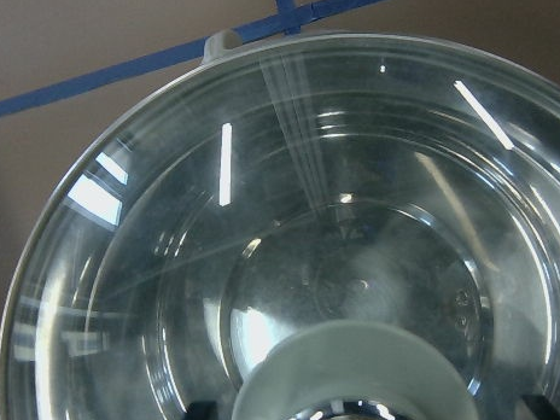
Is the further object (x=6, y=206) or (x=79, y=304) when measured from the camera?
(x=6, y=206)

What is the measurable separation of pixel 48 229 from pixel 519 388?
0.647ft

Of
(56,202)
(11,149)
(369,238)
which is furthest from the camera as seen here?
(11,149)

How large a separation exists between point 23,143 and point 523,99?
284 millimetres

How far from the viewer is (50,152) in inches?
13.36

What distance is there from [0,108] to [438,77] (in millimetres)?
270

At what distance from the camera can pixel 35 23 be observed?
0.34 metres

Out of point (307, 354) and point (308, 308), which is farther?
point (308, 308)

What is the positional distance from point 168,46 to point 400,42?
184 millimetres

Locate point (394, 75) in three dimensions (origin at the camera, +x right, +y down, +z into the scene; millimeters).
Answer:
(39, -46, 187)

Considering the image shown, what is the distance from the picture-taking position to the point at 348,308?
25.9 cm

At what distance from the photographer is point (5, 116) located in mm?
343

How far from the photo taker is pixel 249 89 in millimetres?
198

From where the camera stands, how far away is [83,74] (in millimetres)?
333

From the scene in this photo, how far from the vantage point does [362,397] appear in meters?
0.13

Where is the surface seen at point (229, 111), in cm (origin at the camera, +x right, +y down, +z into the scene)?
(-1.8, -3.6, 20.4)

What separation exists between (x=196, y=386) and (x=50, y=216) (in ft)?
0.35

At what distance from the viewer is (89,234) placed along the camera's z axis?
205 millimetres

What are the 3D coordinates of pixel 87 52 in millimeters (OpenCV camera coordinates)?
(-111, -91, 332)

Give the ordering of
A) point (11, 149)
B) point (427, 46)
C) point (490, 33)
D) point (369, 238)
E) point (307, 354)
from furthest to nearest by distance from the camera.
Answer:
point (11, 149) > point (490, 33) > point (369, 238) > point (427, 46) > point (307, 354)

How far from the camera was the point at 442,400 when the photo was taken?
0.467ft

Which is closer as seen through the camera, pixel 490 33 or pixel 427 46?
pixel 427 46

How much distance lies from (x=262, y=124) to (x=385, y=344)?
100mm
